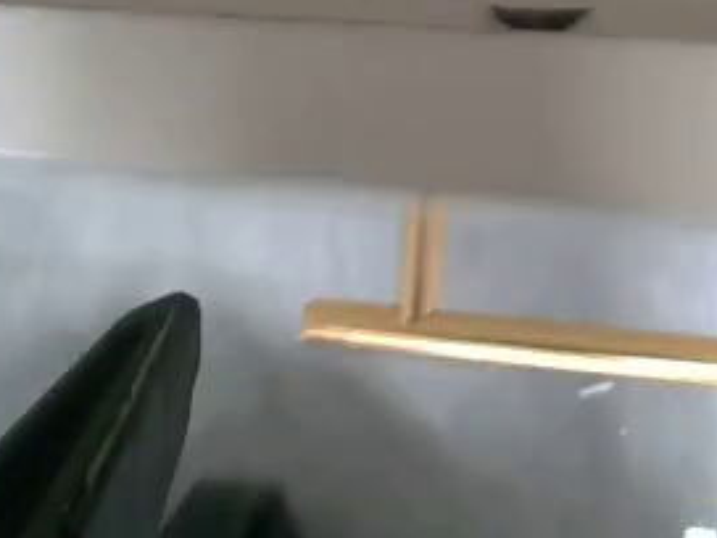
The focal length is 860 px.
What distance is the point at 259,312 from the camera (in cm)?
28.6

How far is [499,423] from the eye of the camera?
0.888ft

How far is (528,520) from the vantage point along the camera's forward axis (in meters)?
0.273

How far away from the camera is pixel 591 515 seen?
0.267 meters

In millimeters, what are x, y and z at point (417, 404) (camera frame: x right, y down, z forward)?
(20, 44, 276)

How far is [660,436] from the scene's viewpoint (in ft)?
0.850

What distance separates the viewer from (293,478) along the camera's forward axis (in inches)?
11.34

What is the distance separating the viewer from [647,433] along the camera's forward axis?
26.0 centimetres

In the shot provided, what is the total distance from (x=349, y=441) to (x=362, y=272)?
0.056 meters

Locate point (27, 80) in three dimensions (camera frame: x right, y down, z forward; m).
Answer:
(-0.043, -0.025, 0.123)

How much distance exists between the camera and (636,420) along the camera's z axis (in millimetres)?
260

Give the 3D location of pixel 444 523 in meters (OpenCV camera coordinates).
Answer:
(0.029, 0.085, 0.281)

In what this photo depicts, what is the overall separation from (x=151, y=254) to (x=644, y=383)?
0.165 m

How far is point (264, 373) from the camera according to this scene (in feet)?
0.943
